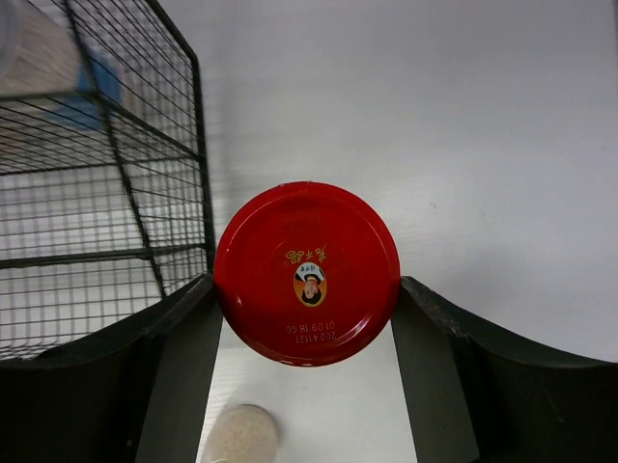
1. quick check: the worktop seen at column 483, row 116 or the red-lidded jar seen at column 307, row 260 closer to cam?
red-lidded jar
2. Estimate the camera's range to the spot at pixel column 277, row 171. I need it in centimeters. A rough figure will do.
34
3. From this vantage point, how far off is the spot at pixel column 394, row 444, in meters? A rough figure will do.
0.35
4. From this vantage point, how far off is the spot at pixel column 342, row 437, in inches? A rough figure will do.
14
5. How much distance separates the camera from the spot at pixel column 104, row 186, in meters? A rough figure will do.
0.35
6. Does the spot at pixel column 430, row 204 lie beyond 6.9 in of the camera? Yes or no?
yes
